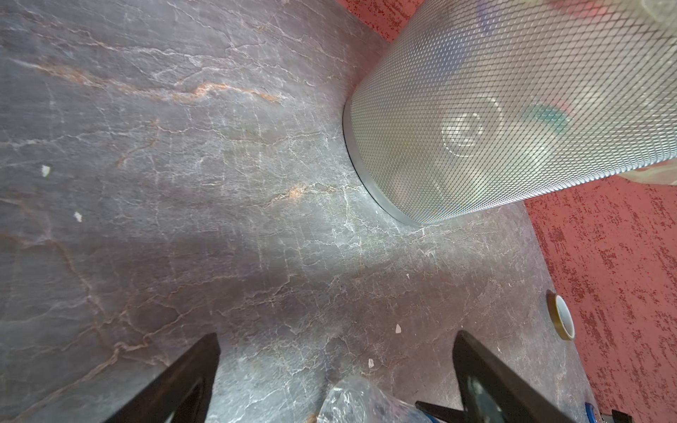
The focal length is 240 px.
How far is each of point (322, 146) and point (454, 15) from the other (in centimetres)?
15.5

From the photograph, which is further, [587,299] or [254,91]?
[587,299]

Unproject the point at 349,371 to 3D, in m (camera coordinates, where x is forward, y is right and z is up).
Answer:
(0.202, 0.011, -0.129)

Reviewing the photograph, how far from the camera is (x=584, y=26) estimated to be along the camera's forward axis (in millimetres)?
133

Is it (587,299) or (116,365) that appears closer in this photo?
(116,365)

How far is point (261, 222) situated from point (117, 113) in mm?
118

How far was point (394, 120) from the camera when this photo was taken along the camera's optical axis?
240 millimetres

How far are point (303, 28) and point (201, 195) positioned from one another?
266 mm

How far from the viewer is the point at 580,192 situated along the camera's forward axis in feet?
2.063

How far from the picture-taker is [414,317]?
269 millimetres

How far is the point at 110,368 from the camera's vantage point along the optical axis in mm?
124

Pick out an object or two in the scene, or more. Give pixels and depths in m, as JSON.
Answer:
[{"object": "tape roll", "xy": [560, 317], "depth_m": 0.518}, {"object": "bin", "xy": [475, 128], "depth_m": 0.200}]

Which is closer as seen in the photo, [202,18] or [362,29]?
[202,18]

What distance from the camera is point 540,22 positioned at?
146 millimetres

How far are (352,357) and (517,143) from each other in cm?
21.6

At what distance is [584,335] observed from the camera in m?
0.587

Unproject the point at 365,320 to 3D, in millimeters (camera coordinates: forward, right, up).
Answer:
(229, 28, -99)

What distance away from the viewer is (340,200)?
0.259 meters
